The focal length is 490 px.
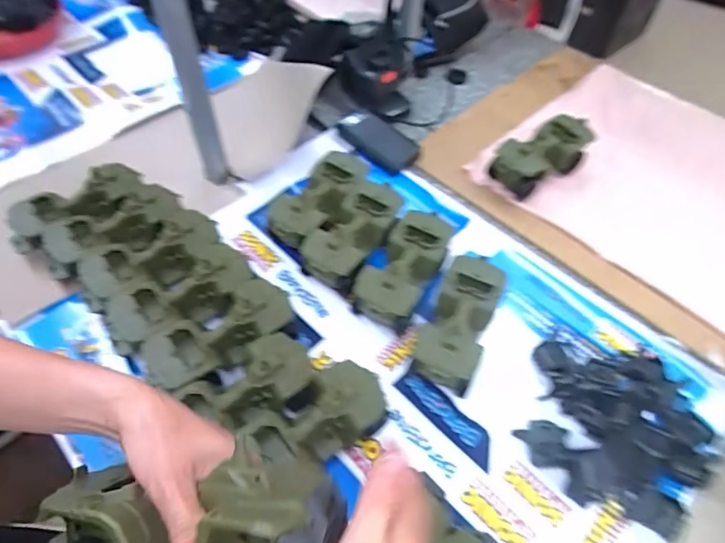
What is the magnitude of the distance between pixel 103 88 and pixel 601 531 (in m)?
1.056

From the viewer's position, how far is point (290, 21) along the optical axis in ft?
3.421

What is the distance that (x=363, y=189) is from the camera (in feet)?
2.330

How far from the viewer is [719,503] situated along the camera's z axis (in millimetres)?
536

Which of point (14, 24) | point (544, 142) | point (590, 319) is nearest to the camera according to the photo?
point (590, 319)

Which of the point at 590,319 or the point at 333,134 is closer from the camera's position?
the point at 590,319

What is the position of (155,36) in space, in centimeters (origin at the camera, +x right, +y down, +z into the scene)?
(-43.9, -49.9, 103.8)

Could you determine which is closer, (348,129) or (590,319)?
(590,319)

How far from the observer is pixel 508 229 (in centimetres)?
77.5

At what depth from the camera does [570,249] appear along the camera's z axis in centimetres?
75.2

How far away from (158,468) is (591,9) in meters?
2.632

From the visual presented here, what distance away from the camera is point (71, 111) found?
35.44 inches

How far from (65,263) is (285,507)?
52.2 centimetres

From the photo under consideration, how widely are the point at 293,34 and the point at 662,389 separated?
0.927 metres

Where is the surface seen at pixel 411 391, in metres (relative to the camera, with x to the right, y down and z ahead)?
(0.061, 0.149, 0.607)

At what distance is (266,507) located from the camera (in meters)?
0.263

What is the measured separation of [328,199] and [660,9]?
2.438 meters

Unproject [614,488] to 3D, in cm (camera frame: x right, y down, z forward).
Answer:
(27.3, 23.6, 53.2)

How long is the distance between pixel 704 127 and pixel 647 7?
181.9cm

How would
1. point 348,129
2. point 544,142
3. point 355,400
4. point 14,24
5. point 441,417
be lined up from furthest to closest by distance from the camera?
point 14,24, point 348,129, point 544,142, point 441,417, point 355,400

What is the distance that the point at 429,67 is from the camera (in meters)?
1.014

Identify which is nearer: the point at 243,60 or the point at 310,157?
the point at 310,157

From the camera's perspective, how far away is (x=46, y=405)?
12.44 inches
